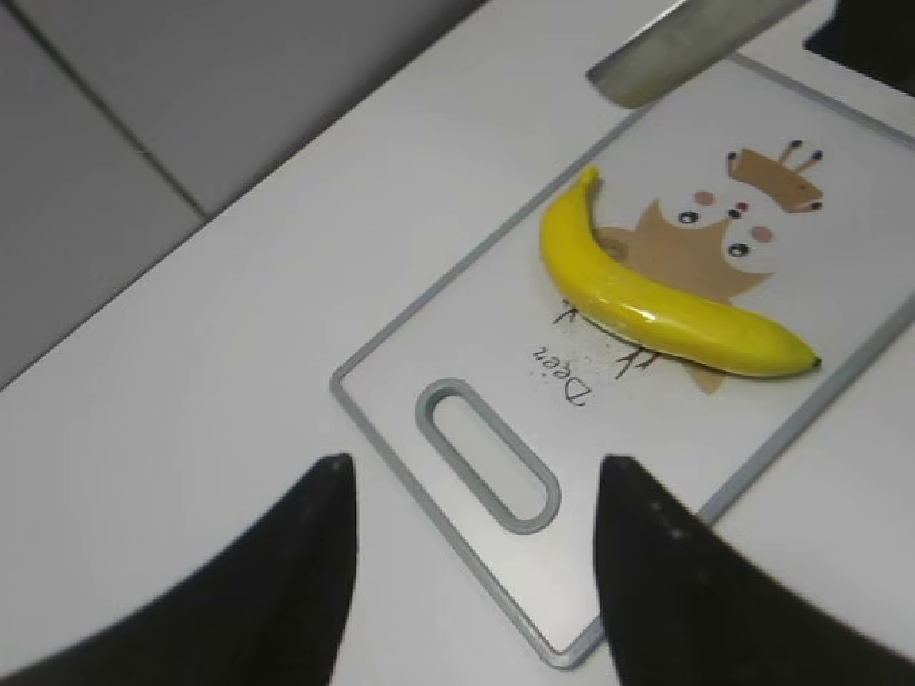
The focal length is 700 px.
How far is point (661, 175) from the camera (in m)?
0.478
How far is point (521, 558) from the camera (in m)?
0.382
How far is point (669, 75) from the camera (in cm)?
22.3
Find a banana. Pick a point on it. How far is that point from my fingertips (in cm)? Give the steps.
Where the fingertips would meet: pixel (474, 510), depth ≈ 12.0 cm
Banana: pixel (668, 320), depth ≈ 38.3 cm
Ahead = object depth − fingertip depth = 38.3 − 12.0 = 26.3 cm
Right of the fingertips ≈ 11.0 cm
Down from the fingertips ≈ -3.3 cm
Total distance = √(ahead² + right² + down²) = √(26.3² + 11.0² + (-3.3)²) = 28.7 cm
